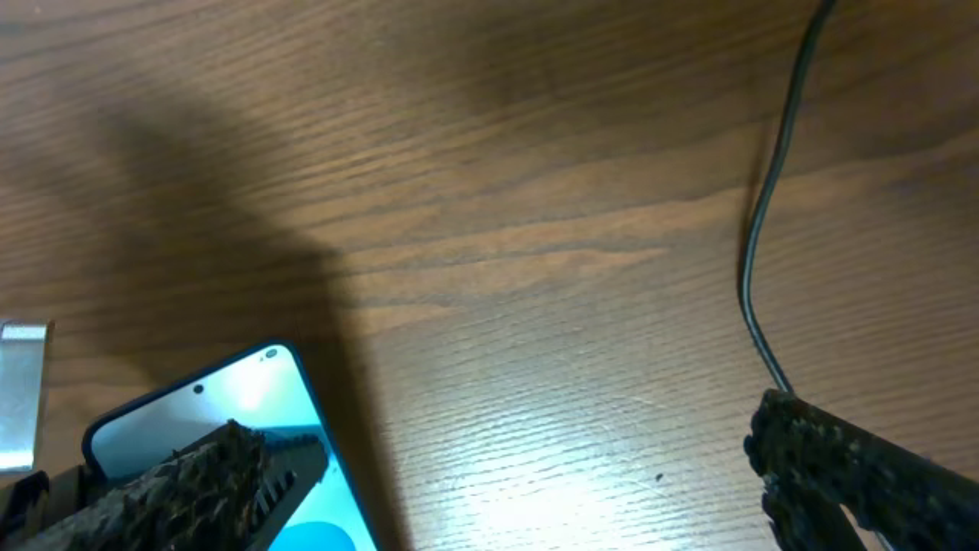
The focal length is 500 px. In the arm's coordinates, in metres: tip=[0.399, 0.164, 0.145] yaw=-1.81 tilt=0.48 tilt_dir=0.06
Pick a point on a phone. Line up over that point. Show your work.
Phone: pixel (253, 391)
Going straight down, the gripper lands at: (533, 352)
Offset right in the picture ~ -0.106 m
Offset up in the picture ~ -0.009 m
Picture right, in the arm's axes = (cos(yaw), sin(yaw)) = (cos(-1.81), sin(-1.81)) = (-0.237, -0.972)
Picture up, in the arm's axes = (-sin(yaw), cos(yaw)) = (0.972, -0.237)
Move = offset right * picture right + offset up * picture up = -0.106 * (-0.237, -0.972) + (-0.009) * (0.972, -0.237) = (0.016, 0.105) m
Goal = tip + move = (0.399, 0.164) + (0.016, 0.105) = (0.415, 0.269) m
Distance to move = sqrt(0.016**2 + 0.105**2) = 0.106 m
Lined up before moving (within 0.02 m)? 0.106 >= 0.02, so no
